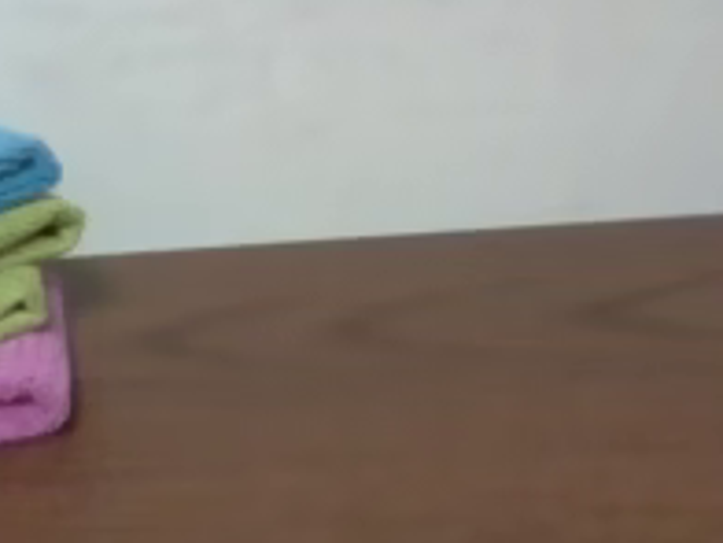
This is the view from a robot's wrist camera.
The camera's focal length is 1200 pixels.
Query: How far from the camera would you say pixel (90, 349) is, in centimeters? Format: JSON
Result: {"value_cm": 53.5}
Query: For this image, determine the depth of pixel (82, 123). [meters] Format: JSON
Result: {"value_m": 0.636}
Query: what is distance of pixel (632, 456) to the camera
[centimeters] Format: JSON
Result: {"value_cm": 44.7}
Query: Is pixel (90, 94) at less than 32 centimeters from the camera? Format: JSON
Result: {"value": false}
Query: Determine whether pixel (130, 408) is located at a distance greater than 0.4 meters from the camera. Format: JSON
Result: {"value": true}
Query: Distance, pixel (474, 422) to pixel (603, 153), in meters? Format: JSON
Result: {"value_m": 0.244}
